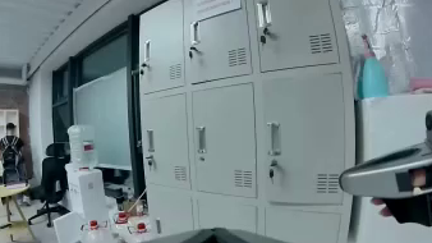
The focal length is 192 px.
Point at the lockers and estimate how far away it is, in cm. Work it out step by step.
Position in the image: (236, 131)
Edges: (222, 87), (225, 194)
Size in the image = sqrt((225 - 222)**2 + (194 - 87)**2) = 107 px
Physical size ~ 41.0 cm
Depth = focal length * physical size / size in the image = 192 * 41.0 / 107 = 73.6 cm
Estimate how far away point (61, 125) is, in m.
3.022
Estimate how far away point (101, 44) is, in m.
2.434
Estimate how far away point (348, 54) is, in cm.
50.4
